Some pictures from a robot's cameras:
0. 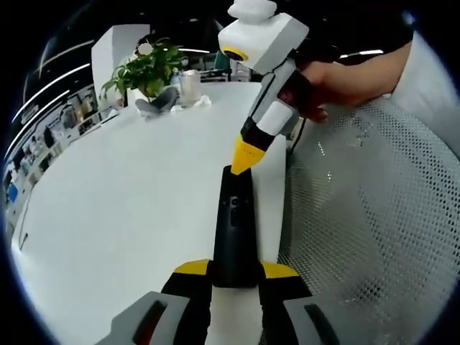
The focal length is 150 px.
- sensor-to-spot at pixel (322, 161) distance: 18.0 cm
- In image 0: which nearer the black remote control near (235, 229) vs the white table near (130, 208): the black remote control
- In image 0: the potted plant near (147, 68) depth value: 36.4 cm
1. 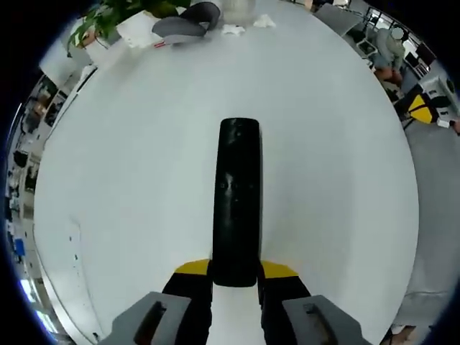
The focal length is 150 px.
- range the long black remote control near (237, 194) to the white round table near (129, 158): 14.1 cm
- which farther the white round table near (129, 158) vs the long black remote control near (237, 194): the white round table
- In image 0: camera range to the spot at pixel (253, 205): 16.0 cm
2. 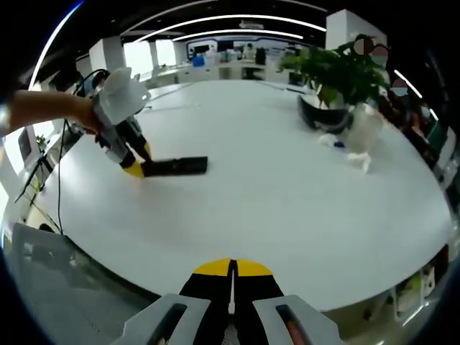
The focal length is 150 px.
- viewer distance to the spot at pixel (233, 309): 12.7 cm
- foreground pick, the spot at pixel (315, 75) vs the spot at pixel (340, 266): the spot at pixel (340, 266)
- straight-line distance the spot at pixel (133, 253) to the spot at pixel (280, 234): 21.3 cm
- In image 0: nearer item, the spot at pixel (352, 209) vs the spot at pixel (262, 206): the spot at pixel (352, 209)
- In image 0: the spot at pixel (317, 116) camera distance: 14.0 cm
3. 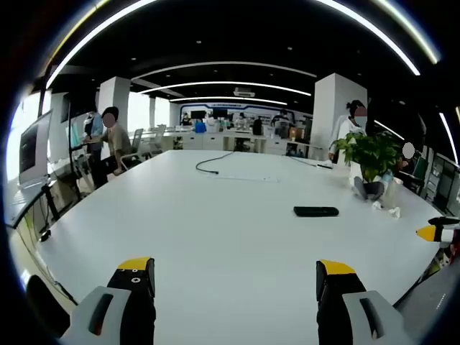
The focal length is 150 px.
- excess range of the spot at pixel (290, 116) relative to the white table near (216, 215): 485.4 cm
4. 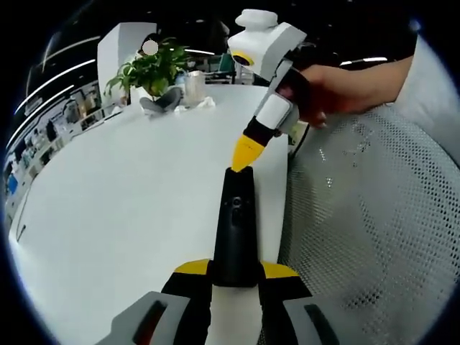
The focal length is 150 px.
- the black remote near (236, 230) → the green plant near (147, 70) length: 62.7 cm
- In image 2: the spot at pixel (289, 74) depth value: 188.8 cm
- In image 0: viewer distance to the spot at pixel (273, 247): 13.5 cm
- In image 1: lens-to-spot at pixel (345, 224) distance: 12.6 cm
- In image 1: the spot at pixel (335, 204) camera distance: 13.1 cm
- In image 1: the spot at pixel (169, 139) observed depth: 15.0 cm
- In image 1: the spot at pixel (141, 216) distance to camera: 13.4 cm
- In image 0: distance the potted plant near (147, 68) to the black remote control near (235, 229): 62.2 cm
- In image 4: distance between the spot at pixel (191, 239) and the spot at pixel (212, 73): 170.5 cm
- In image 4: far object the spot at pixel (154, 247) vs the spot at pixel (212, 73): the spot at pixel (212, 73)
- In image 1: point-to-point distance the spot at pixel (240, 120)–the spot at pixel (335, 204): 12.5 cm
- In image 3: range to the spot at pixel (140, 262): 8.3 cm
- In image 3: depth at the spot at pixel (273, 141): 271.7 cm
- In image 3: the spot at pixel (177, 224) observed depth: 32.0 cm
